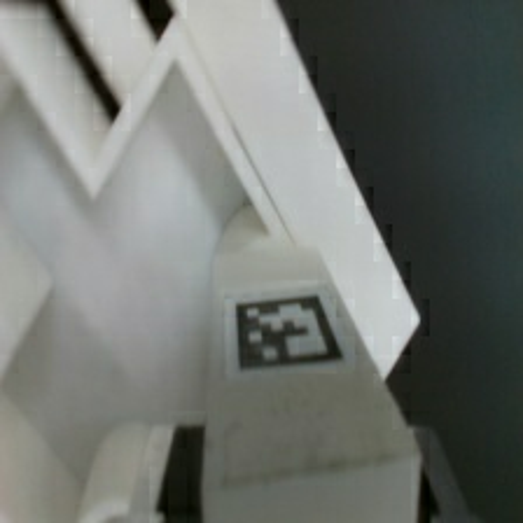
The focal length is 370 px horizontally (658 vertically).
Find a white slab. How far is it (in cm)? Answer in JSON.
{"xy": [246, 47], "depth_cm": 10.1}
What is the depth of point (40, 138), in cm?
12.3
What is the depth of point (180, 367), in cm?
14.4
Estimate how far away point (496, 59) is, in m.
0.14
